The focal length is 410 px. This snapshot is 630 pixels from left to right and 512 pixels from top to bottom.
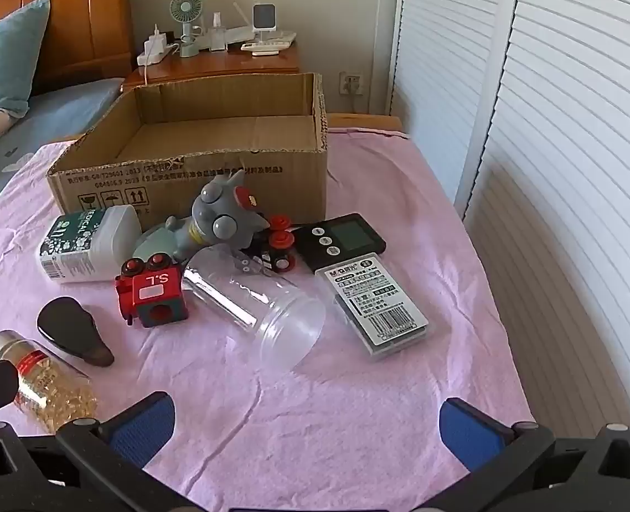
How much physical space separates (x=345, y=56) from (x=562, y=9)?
1.035m

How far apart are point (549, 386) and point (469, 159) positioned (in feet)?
1.441

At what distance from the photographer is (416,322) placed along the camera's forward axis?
28.0cm

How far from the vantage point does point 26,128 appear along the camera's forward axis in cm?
82.5

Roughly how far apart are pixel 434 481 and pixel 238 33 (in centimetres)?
129.0

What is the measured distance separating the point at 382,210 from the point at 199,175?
0.579ft

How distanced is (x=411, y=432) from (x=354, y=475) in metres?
0.045

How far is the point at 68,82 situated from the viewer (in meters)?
1.047

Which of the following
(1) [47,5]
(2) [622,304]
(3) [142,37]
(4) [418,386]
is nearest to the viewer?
(4) [418,386]

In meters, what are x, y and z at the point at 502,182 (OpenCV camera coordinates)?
(0.306, -0.127, 0.623)

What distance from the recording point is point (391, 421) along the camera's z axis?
233 mm

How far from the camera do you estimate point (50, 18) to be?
92.4 centimetres

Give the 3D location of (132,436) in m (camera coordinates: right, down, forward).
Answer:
(-0.047, 0.046, 0.092)

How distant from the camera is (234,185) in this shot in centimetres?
30.0

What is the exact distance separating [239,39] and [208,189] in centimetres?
106.5

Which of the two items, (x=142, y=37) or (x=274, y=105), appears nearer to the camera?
(x=274, y=105)

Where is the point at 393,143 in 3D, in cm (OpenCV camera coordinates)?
(10.0, -14.5, 50.9)

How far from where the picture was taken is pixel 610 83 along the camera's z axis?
0.342 meters

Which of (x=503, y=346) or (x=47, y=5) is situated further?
(x=47, y=5)

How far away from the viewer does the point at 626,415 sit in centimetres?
32.6

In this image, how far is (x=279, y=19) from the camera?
122.0cm

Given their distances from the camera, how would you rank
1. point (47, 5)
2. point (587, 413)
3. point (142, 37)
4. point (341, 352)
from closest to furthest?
1. point (341, 352)
2. point (587, 413)
3. point (47, 5)
4. point (142, 37)

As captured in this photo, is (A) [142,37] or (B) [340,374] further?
(A) [142,37]
